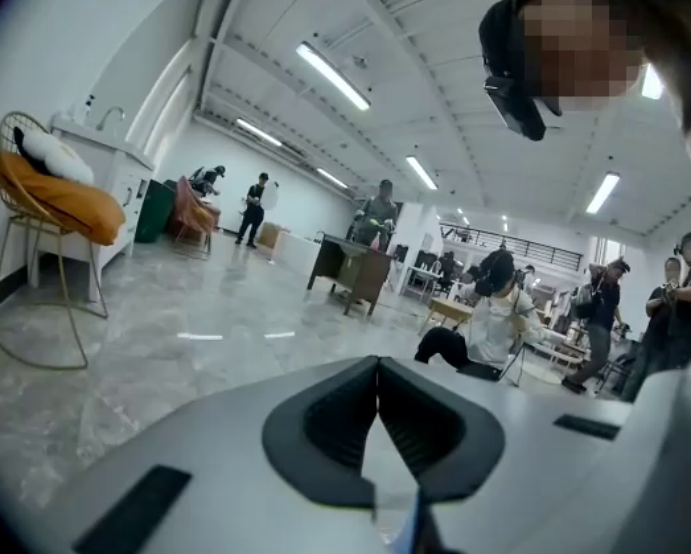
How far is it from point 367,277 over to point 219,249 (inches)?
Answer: The distance from point 367,277 to point 219,249 is 99.5 inches.
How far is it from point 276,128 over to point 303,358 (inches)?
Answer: The distance from point 276,128 to point 303,358 is 194.0 inches.
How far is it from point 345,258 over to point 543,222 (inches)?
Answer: The distance from point 345,258 to point 543,222 is 169.0 inches.
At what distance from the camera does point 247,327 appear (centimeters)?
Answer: Point 247,327 lies at roughly 121.3 centimeters from the camera.
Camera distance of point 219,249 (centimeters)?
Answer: The z-distance from the camera to point 219,249 is 306.8 centimeters.
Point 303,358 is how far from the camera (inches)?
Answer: Point 303,358 appears at a camera distance of 42.9 inches.
